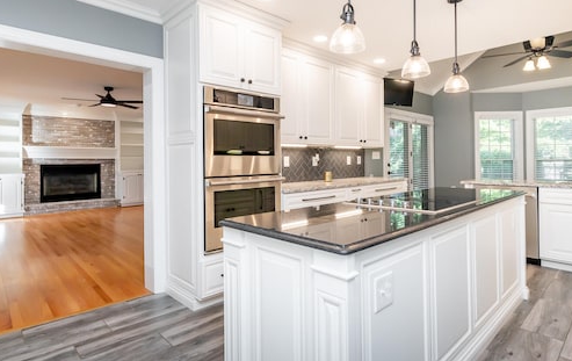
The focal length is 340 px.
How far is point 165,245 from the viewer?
317 cm

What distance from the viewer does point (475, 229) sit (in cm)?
201

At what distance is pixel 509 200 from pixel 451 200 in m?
0.76

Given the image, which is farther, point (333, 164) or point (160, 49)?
point (333, 164)

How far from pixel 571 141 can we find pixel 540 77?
4.48ft

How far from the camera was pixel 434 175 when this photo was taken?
277 inches

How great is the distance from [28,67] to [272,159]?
3984 millimetres

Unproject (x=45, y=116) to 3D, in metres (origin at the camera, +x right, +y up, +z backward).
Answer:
(-5.81, 1.56, -8.22)

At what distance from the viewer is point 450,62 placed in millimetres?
5972

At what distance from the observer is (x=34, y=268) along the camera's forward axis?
3870mm

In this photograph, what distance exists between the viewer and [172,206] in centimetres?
306

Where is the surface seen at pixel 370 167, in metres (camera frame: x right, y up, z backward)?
(1.39, 0.21, -5.50)

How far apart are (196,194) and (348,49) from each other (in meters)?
1.66

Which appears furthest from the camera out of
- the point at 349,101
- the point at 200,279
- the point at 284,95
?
the point at 349,101

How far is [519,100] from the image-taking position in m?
6.45

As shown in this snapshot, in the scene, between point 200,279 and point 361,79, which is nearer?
point 200,279

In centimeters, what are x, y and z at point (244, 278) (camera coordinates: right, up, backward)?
(-19, -44, -154)

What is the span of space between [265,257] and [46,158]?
8.80 metres

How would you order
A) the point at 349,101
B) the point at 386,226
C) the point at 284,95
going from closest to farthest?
the point at 386,226
the point at 284,95
the point at 349,101

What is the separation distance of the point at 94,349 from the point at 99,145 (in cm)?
799

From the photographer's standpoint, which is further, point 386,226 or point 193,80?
point 193,80

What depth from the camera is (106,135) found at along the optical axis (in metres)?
9.11

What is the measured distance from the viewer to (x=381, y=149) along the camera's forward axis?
556 cm
